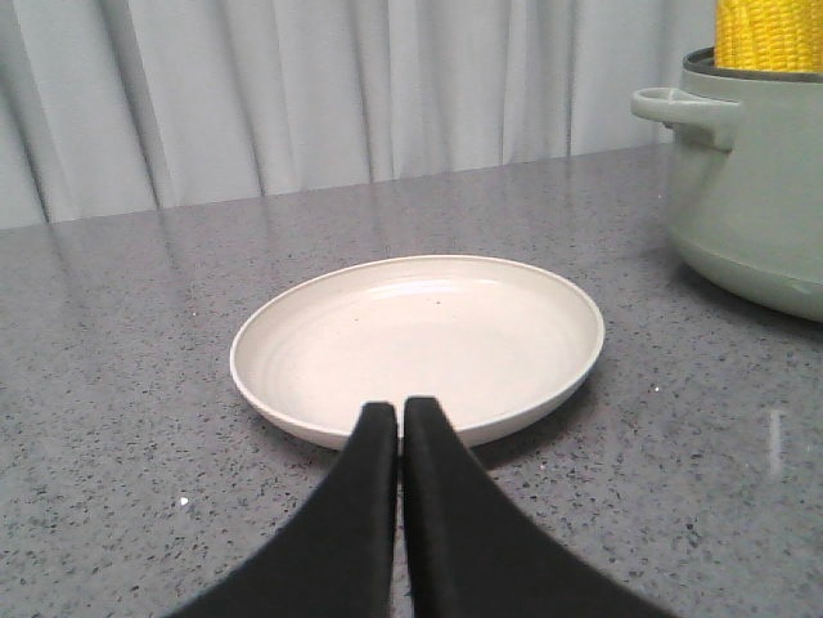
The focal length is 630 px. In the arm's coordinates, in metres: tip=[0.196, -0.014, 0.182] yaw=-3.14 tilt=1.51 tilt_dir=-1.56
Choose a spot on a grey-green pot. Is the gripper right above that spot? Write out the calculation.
Grey-green pot: at (760, 195)
Going straight down, the gripper lands: below the picture
Error right in the picture ≈ 0.188 m
Error up in the picture ≈ 0.215 m
Picture right, in the arm's axes = (cos(yaw), sin(yaw)) = (cos(-3.14), sin(-3.14)) = (-1.000, -0.002)
Picture up, in the arm's axes = (-sin(yaw), cos(yaw)) = (0.002, -1.000)
Move = error right × picture right + error up × picture up = 0.188 × (-1.000, -0.002) + 0.215 × (0.002, -1.000) = (-0.188, -0.215) m
Goal = tip + move = (0.196, -0.014) + (-0.188, -0.215) = (0.008, -0.229) m
Length of the move = √((-0.188)² + (-0.215)²) = 0.286 m
Lined up (within 0.02 m)? 0.286 ≥ 0.02, so no
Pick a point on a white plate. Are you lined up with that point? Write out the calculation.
White plate: at (417, 336)
Going straight down, the gripper lands: below the picture
Error right in the picture ≈ 0.007 m
Error up in the picture ≈ 0.222 m
Picture right, in the arm's axes = (cos(yaw), sin(yaw)) = (cos(-3.14), sin(-3.14)) = (-1.000, -0.002)
Picture up, in the arm's axes = (-sin(yaw), cos(yaw)) = (0.002, -1.000)
Move = error right × picture right + error up × picture up = 0.007 × (-1.000, -0.002) + 0.222 × (0.002, -1.000) = (-0.007, -0.222) m
Goal = tip + move = (0.196, -0.014) + (-0.007, -0.222) = (0.189, -0.236) m
Length of the move = √((-0.007)² + (-0.222)²) = 0.222 m
Lined up (within 0.02 m)? 0.222 ≥ 0.02, so no
